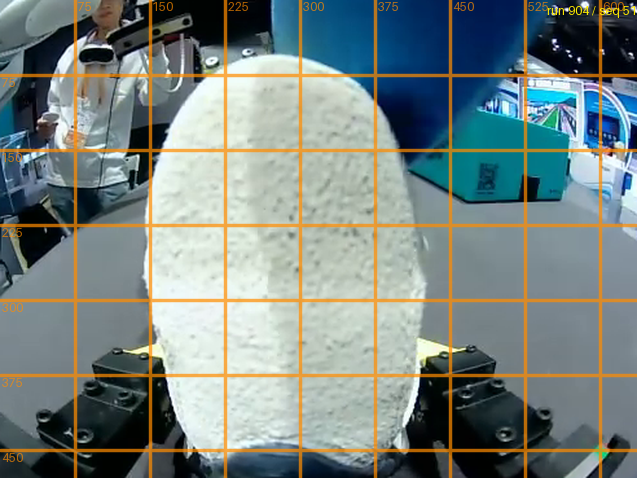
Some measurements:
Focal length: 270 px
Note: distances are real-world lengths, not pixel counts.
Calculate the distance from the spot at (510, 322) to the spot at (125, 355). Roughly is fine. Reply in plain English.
The vector from the spot at (510, 322) to the spot at (125, 355) has a length of 21 cm.

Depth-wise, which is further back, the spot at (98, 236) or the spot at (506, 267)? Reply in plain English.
Given the spot at (98, 236) and the spot at (506, 267), the farther one from the lens is the spot at (98, 236).

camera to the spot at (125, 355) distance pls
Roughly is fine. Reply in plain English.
From the look of it, the spot at (125, 355) is 7 cm from the camera.

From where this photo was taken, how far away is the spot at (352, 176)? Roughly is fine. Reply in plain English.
The spot at (352, 176) has a depth from the camera of 5 cm.

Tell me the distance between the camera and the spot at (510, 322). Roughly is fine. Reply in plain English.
In camera coordinates, the spot at (510, 322) has a depth of 15 cm.

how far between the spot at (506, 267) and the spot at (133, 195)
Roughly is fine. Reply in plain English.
Straight-line distance, the spot at (506, 267) to the spot at (133, 195): 63 cm.

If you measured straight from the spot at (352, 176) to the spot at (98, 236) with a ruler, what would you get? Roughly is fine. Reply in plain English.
A straight line from the spot at (352, 176) to the spot at (98, 236) would be 39 cm long.

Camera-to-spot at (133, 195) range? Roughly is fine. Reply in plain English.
The camera's distance to the spot at (133, 195) comes out to 47 cm.

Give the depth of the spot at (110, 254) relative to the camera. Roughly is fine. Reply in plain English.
From where the picture was taken, the spot at (110, 254) is about 24 cm away.

